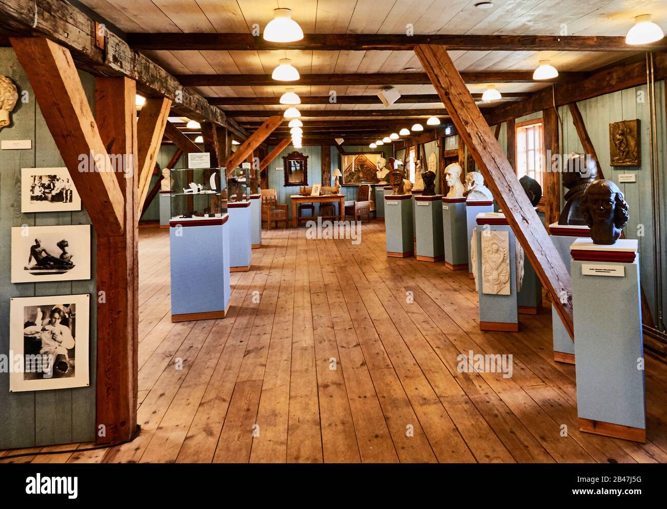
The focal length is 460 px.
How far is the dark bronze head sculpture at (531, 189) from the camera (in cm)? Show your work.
Endpoints: (521, 177), (537, 206)
Real span ~ 37.2 cm
Span in pixels = sqrt((537 - 521)**2 + (206 - 177)**2) = 33 px
Depth = focal length * real span / span in pixels = 460 * 37.2 / 33 = 518.5 cm
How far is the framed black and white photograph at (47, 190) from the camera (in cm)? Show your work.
Endpoints: (21, 199), (80, 199)
Real span ~ 36.0 cm
Span in pixels = 80 - 21 = 59 px
Depth = focal length * real span / span in pixels = 460 * 36.0 / 59 = 280.7 cm
